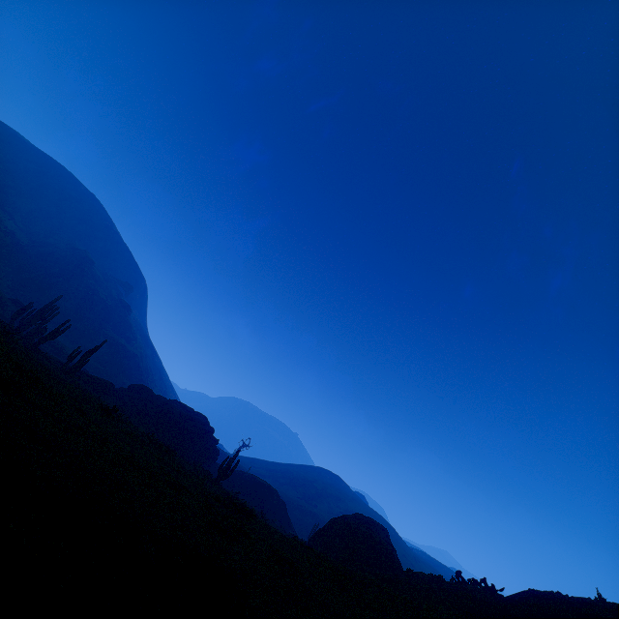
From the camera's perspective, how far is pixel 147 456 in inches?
428

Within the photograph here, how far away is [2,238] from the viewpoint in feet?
196

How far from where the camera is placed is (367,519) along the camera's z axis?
25.5 meters

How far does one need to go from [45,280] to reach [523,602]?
80804 mm

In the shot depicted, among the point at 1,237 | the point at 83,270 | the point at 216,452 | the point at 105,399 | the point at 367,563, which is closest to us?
the point at 367,563

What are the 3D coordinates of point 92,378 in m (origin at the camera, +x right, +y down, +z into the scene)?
(-22.80, 7.26, 32.50)

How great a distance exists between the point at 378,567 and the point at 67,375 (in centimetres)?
2622

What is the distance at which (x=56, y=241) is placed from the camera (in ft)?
252

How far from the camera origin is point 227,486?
40219 mm

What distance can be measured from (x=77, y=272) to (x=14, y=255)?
1158 cm

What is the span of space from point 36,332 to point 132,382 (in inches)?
1513

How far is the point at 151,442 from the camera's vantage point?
17.4 m

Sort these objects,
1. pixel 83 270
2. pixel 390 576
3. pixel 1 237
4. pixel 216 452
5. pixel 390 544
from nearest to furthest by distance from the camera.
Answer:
pixel 390 576 < pixel 390 544 < pixel 216 452 < pixel 1 237 < pixel 83 270

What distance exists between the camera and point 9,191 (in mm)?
72875

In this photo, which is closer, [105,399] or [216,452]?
[105,399]

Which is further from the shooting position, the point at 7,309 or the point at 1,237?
the point at 1,237

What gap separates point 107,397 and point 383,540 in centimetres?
2971

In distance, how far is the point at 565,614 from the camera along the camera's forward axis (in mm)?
10102

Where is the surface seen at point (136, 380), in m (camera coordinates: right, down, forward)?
(-37.72, 15.53, 67.62)

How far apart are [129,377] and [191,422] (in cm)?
3772

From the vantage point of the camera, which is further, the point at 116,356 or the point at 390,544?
the point at 116,356

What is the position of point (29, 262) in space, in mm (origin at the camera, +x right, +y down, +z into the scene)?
(-56458, -9458, 62406)

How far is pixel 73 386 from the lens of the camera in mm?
15242
